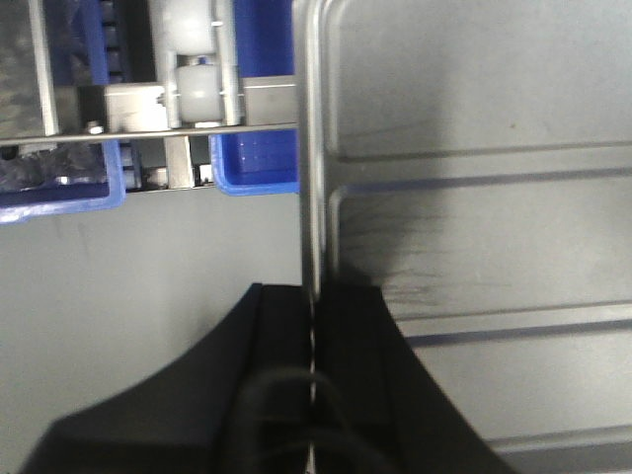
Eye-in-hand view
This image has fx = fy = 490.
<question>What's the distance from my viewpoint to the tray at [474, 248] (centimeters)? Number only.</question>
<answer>12.9</answer>
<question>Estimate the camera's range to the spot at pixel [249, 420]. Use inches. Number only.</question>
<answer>2.8</answer>
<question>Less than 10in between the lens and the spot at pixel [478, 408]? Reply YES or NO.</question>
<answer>YES</answer>
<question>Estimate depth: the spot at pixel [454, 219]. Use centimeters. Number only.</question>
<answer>12.6</answer>
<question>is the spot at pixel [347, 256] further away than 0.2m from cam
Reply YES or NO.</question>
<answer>NO</answer>
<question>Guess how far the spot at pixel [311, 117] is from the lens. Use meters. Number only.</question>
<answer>0.115</answer>
